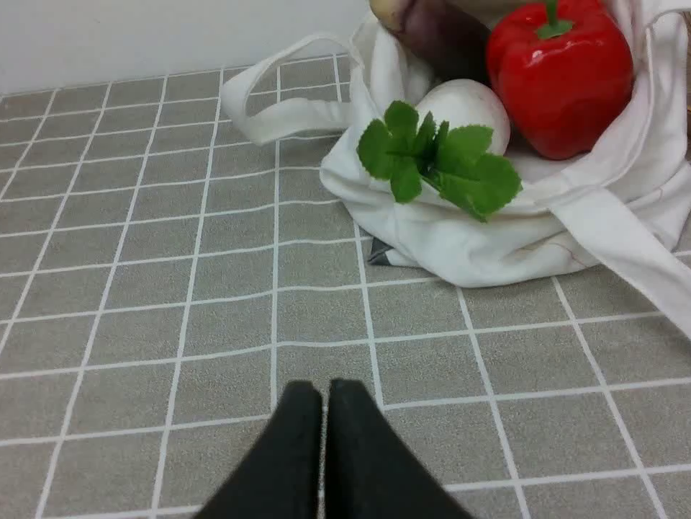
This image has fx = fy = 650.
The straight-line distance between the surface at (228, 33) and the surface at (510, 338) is 37 cm.
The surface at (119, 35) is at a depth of 54 cm.
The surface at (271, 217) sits 40 cm from the camera.
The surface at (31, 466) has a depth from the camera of 27 cm.
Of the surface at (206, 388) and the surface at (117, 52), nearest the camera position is the surface at (206, 388).
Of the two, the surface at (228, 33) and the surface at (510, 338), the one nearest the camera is the surface at (510, 338).
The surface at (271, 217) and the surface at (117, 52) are 26 cm apart.
